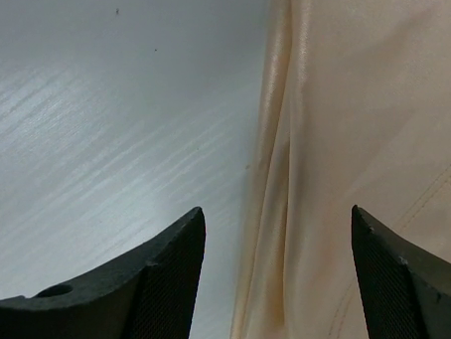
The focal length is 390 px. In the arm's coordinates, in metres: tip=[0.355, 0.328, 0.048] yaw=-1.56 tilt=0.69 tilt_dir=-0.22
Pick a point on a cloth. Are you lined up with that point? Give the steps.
Cloth: pixel (431, 84)
Spot straight below the gripper: (261, 184)
Offset right in the picture ≈ 0.084 m
Offset up in the picture ≈ 0.046 m
Picture right, in the arm's axes = (cos(yaw), sin(yaw)) = (cos(-1.56), sin(-1.56)) = (0.011, -1.000)
Picture up, in the arm's axes = (-sin(yaw), cos(yaw)) = (1.000, 0.011)
Move = offset right · picture right + offset up · picture up = 0.084 · (0.011, -1.000) + 0.046 · (1.000, 0.011) = (0.047, -0.083) m
New position = tip + move = (0.355, 0.328) + (0.047, -0.083) = (0.402, 0.245) m
Length of the move = √(0.047² + (-0.083)²) = 0.095 m
Lined up (within 0.02 m)? 0.095 ≥ 0.02, so no
